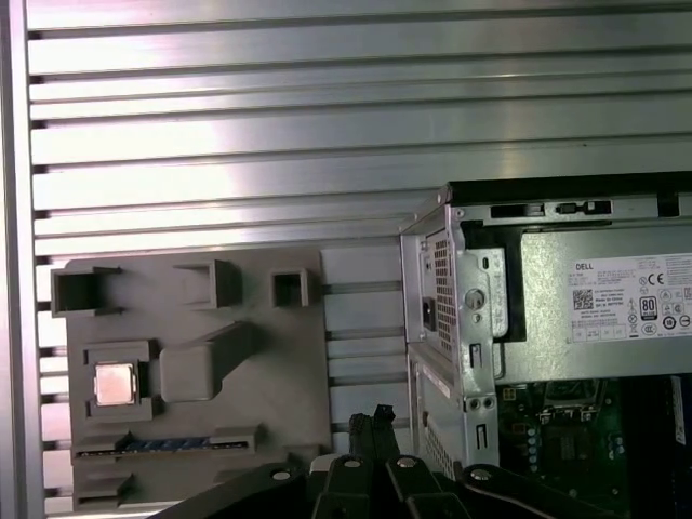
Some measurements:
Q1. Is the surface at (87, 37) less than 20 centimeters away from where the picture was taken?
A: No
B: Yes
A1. A

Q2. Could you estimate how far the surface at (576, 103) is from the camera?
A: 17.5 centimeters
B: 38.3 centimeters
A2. B

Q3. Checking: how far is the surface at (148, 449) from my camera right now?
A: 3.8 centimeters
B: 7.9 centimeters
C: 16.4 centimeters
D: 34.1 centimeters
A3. D

